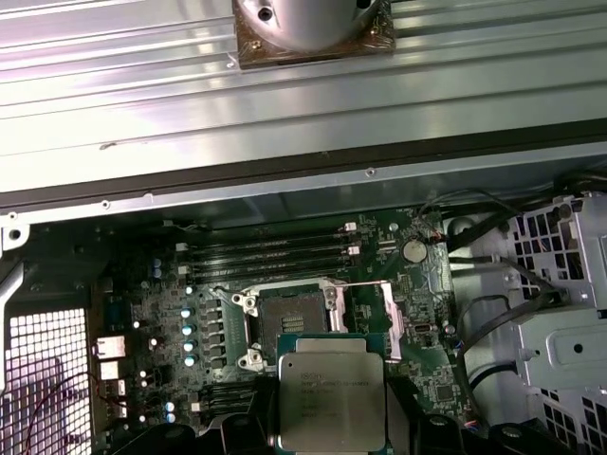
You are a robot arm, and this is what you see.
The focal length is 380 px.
**For this image, determine the depth of the point at 114,335. Round it. Answer in a sentence.**
From where the picture was taken, the point at 114,335 is about 31 centimeters away.

**For this image, determine the depth of the point at 267,296. Round it. Answer in a sentence.**
From where the picture was taken, the point at 267,296 is about 33 centimeters away.

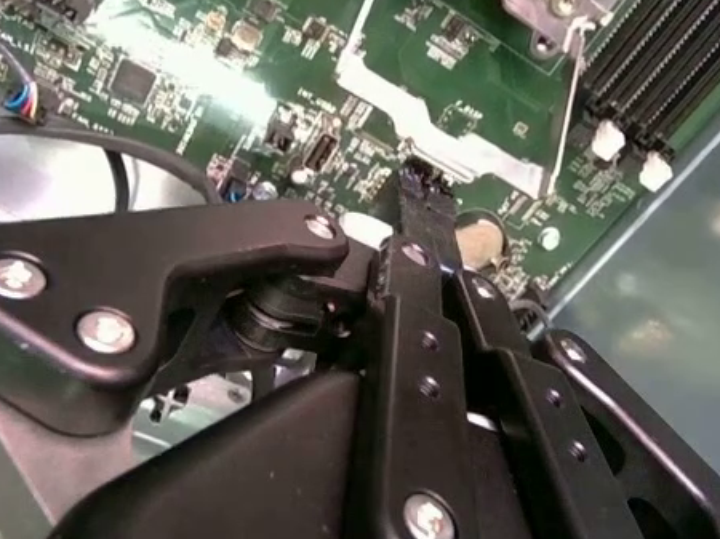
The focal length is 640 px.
**For this image, determine the depth of the point at 495,55. Round it. Answer in a sentence.**
From where the picture was taken, the point at 495,55 is about 19 centimeters away.

**For this image, determine the depth of the point at 101,136. Round it. Answer in a sentence.**
From where the picture was taken, the point at 101,136 is about 19 centimeters away.

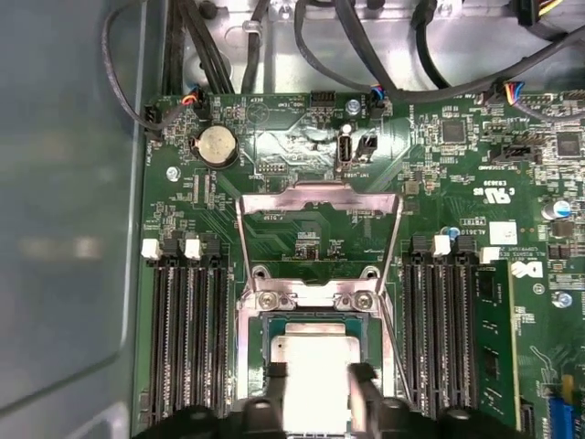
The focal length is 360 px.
**For this image, determine the depth of the point at 378,360. Round it. Answer in a sentence.**
From where the picture was taken, the point at 378,360 is about 17 centimeters away.

**For this image, determine the depth of the point at 140,172. Round it. Answer in a sentence.**
From where the picture was taken, the point at 140,172 is about 19 centimeters away.

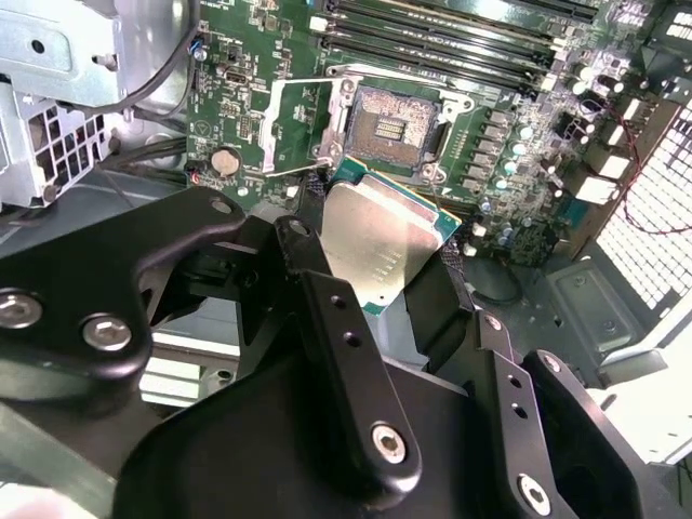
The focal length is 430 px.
**For this image, determine the depth of the point at 659,498. Round it. Answer in a sentence.**
From where the picture was taken, the point at 659,498 is about 8 centimeters away.

**For this image, determine the depth of the point at 687,345. Round it. Answer in a sentence.**
From where the picture was taken, the point at 687,345 is about 23 centimeters away.

